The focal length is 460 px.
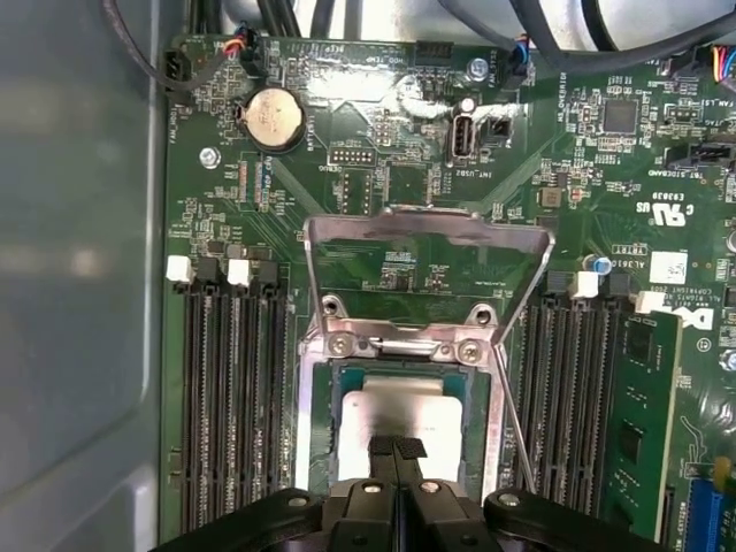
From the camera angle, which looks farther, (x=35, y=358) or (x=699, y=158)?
(x=699, y=158)

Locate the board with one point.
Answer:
[380, 185]

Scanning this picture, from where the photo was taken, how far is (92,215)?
129 mm

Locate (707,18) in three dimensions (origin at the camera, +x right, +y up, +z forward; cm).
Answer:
(13.0, 10.0, 17.1)

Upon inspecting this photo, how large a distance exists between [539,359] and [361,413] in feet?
0.223

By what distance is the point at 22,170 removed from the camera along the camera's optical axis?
0.333ft

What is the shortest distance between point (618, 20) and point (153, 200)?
186mm

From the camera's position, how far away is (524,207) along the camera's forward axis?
6.49 inches

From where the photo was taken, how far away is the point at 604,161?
0.163 m

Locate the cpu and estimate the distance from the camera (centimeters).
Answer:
[397,412], 16.3 centimeters

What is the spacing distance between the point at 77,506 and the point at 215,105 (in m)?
0.137

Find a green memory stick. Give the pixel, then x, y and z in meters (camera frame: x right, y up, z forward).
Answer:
[638,420], at (0.090, -0.045, 0.149)

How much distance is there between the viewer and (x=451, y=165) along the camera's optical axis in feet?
0.539

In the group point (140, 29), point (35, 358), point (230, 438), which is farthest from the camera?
point (230, 438)

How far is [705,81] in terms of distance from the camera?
0.160m

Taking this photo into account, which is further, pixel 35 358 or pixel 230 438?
pixel 230 438

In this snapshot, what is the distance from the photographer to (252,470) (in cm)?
17.2

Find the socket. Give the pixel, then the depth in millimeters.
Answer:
[316,461], 171 millimeters

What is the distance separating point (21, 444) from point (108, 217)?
2.58 inches

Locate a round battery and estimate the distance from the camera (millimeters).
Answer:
[274, 119], 159 millimeters

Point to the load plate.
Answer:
(426,259)

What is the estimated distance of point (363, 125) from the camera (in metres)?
0.164

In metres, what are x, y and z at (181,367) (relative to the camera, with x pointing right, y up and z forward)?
(-0.069, -0.032, 0.170)
